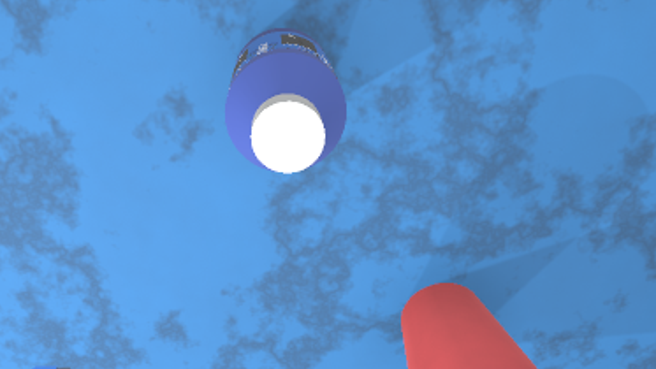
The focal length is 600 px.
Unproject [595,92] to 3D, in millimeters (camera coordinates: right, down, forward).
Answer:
(153, -52, 374)

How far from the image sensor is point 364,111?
365 mm

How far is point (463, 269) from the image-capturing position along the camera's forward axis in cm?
41.2

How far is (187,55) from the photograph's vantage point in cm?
34.3

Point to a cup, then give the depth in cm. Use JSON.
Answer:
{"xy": [482, 352], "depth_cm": 32.9}

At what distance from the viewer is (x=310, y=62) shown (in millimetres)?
269

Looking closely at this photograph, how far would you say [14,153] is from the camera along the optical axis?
353mm

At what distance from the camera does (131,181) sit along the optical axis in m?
0.37

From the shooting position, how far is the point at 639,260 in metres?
0.42

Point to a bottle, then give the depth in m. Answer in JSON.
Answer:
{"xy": [284, 102], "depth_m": 0.241}

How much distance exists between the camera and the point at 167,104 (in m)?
0.35

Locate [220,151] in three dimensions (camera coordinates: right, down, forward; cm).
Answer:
(-6.6, -2.0, 36.6)
